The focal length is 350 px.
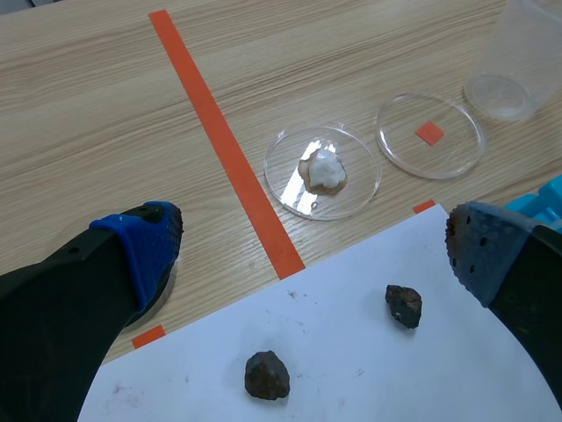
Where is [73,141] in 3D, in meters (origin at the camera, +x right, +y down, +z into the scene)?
(-0.177, -0.063, 0.287)

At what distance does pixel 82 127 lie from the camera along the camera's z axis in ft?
0.968

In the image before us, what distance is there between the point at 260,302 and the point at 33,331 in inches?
6.83

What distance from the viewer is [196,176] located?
10.80 inches

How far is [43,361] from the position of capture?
0.064m

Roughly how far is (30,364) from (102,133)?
27.4 centimetres

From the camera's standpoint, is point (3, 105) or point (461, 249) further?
point (3, 105)

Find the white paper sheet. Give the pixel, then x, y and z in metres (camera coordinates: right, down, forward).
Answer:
[351, 379], at (0.041, 0.099, 0.209)

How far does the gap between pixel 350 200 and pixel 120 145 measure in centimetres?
19.5

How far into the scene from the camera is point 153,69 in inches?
12.96

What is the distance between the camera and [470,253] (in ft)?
0.331

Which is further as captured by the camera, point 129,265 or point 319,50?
point 319,50

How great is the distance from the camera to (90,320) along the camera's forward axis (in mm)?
76

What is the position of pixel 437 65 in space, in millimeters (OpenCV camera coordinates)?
(153, -151, 341)

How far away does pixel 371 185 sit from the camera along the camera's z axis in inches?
10.77

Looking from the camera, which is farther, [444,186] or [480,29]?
[480,29]

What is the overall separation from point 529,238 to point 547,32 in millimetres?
241

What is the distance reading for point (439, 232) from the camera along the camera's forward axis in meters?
0.256
